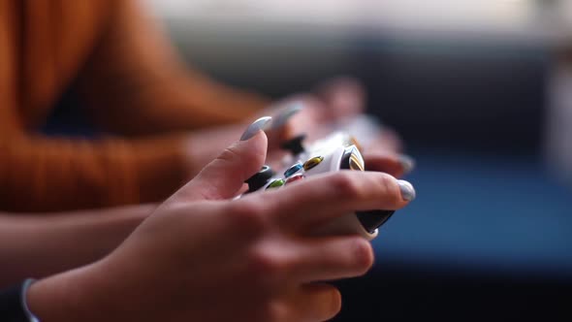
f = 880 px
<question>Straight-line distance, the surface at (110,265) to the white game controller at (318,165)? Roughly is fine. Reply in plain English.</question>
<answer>Best guess: 13 centimetres.</answer>
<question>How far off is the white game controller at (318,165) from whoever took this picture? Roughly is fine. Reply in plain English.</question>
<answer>The white game controller at (318,165) sits about 49 centimetres away.</answer>
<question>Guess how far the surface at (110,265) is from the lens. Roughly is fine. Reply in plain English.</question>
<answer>Estimated at 47 centimetres.</answer>
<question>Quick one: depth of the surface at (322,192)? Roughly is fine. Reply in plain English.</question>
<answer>The camera is 44 centimetres from the surface at (322,192).</answer>
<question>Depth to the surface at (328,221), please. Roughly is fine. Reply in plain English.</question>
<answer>Looks like 45 centimetres.</answer>
